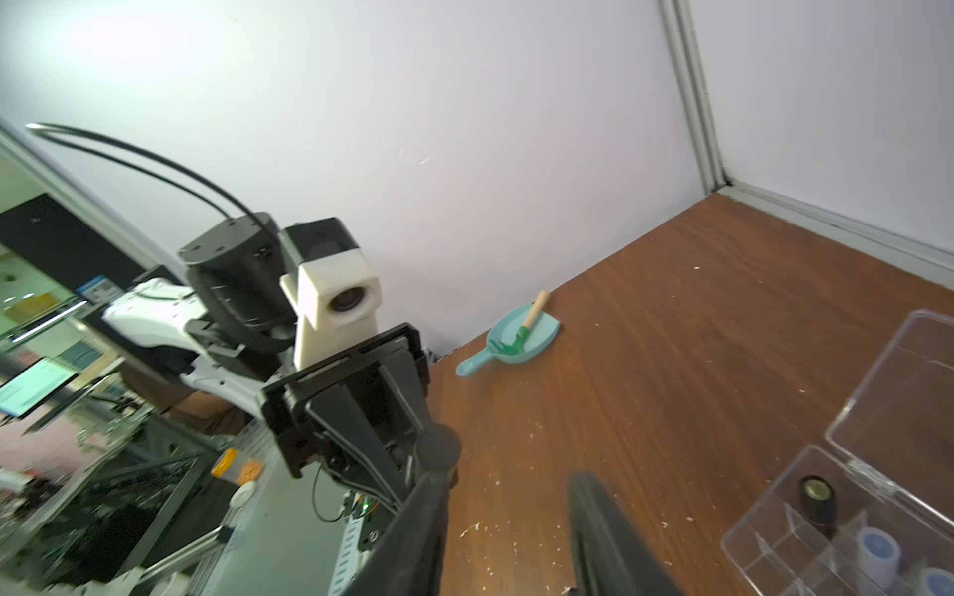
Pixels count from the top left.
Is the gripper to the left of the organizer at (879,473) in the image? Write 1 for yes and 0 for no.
1
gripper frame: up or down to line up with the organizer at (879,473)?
down
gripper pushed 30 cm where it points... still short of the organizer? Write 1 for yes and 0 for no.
0
